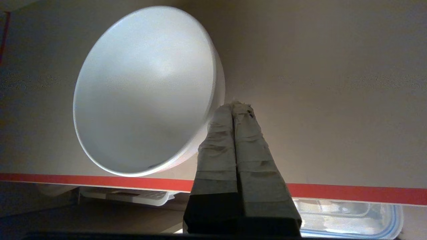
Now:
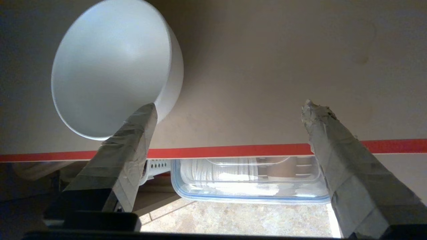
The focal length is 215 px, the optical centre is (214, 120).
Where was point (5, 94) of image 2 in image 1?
[29, 110]
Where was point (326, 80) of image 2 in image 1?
[405, 106]
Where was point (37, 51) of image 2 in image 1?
[62, 66]
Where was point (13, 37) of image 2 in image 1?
[41, 52]
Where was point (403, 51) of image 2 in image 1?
out of view
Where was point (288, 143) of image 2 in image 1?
[354, 184]
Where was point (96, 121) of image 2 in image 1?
[120, 149]
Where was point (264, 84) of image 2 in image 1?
[320, 109]
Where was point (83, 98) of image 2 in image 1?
[107, 121]
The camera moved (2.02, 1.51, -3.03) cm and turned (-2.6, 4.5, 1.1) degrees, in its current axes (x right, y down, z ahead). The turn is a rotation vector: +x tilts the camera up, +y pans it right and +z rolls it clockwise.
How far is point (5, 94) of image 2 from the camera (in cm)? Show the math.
Match in image 1: (29, 110)
Lens distortion: small
With the camera's turn undone = (29, 110) rotated by (2.6, -4.5, -1.1) degrees = (-3, 103)
Shift in y = 103 - 94 = 9 px, too small to triangulate
Depth ≈ 29.1 cm
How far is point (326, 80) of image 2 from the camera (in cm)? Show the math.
Match in image 1: (405, 106)
Lens distortion: small
With the camera's turn undone = (405, 106) rotated by (2.6, -4.5, -1.1) degrees = (377, 94)
Shift in x = 377 - 326 = 51 px
Pixels from centre = 377 - 214 = 163 px
Depth = (focal length · move right - pixels from centre · move ahead) / shift = (215 · 2.02 - 163 · (-3.03)) / 51 = (434.3 - (-493.89)) / 51 = 928.19 / 51 = 18.2 cm
